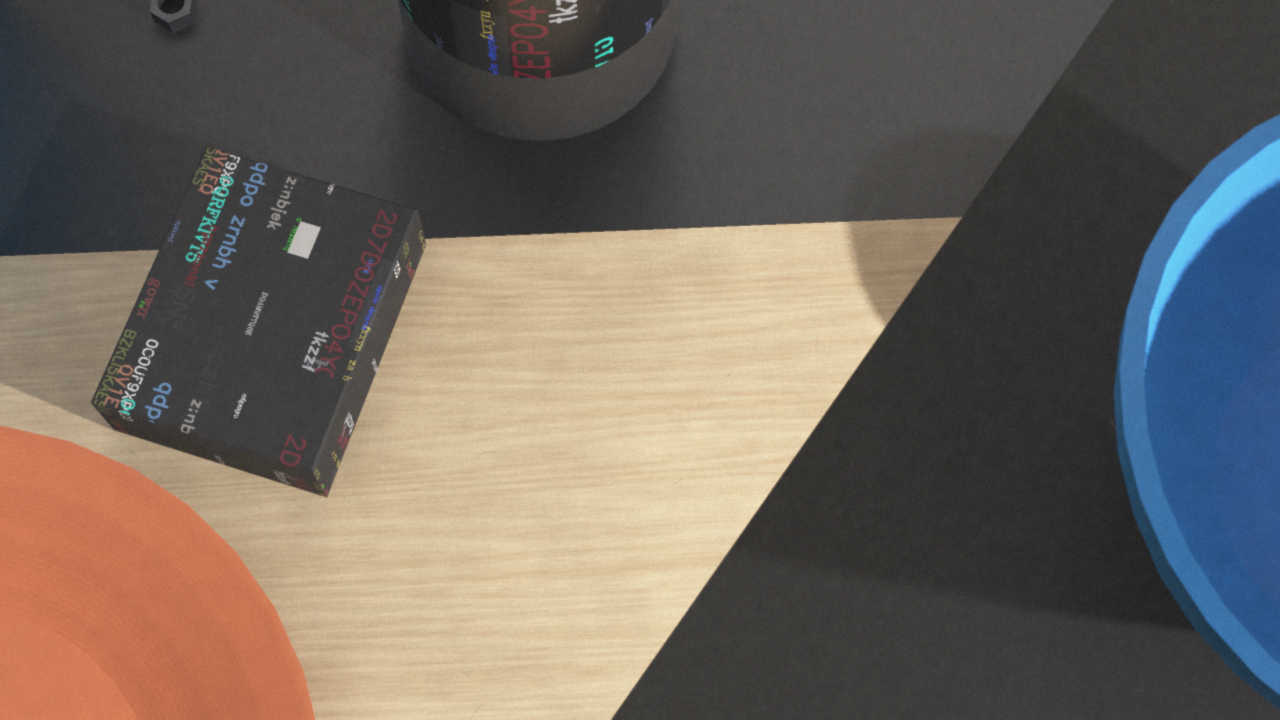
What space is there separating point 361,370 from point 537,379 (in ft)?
0.176

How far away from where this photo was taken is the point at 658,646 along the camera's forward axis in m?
0.501

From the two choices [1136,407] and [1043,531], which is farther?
[1043,531]

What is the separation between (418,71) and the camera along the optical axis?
559 millimetres

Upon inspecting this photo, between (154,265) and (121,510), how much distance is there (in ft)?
0.235

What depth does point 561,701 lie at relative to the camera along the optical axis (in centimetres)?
49.5

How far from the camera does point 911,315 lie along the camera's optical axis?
0.262 m

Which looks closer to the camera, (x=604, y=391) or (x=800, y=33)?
(x=604, y=391)

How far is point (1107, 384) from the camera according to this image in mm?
259

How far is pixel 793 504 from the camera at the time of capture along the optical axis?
0.252m

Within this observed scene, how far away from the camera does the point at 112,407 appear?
1.618 feet

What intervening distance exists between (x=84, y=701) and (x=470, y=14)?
21.9cm

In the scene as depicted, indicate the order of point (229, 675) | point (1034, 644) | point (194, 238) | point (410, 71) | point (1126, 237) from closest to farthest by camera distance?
point (1034, 644) → point (1126, 237) → point (229, 675) → point (194, 238) → point (410, 71)

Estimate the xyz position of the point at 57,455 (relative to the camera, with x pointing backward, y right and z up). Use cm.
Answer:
(-49.2, -16.3, -2.7)

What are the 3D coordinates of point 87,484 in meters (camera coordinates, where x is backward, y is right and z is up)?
(-0.492, -0.155, -0.035)

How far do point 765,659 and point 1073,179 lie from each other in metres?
0.089

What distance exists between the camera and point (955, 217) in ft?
1.800
